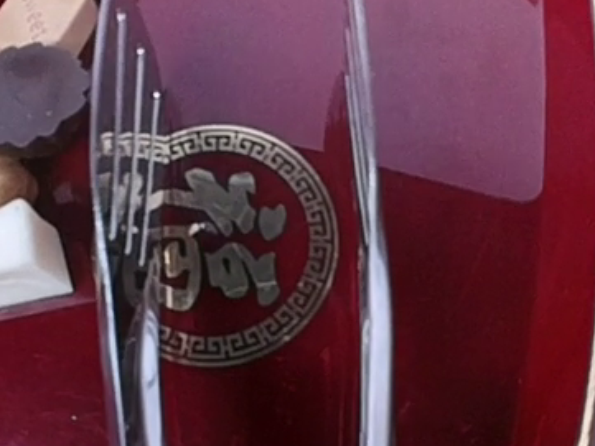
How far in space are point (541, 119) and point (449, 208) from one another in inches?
1.46

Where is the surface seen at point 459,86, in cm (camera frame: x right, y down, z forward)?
(4.0, -3.5, 13.4)

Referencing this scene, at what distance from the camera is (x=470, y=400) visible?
112 mm

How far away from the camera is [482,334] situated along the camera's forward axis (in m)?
0.116

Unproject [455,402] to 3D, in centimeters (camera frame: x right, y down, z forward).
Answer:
(3.4, 3.8, 11.2)

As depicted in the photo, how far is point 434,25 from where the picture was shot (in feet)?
0.459

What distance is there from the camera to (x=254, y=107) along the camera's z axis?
0.430 feet

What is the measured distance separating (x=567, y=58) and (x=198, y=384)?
0.120 meters

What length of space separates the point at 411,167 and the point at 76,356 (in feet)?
0.284

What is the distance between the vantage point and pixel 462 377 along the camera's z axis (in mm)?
114

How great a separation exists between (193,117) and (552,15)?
10.2cm

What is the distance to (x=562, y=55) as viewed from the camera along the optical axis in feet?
0.432

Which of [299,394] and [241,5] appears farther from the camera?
[241,5]

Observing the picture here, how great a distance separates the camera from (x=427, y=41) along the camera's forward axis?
13.8 centimetres

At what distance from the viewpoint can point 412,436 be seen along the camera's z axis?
11.0cm

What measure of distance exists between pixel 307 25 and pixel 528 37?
0.060m

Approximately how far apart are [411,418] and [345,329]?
0.078 feet

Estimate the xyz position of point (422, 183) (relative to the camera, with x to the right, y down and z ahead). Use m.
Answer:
(0.029, -0.009, 0.126)

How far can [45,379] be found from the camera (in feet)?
0.366

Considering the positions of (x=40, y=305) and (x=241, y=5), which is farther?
(x=241, y=5)

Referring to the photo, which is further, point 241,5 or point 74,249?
point 241,5
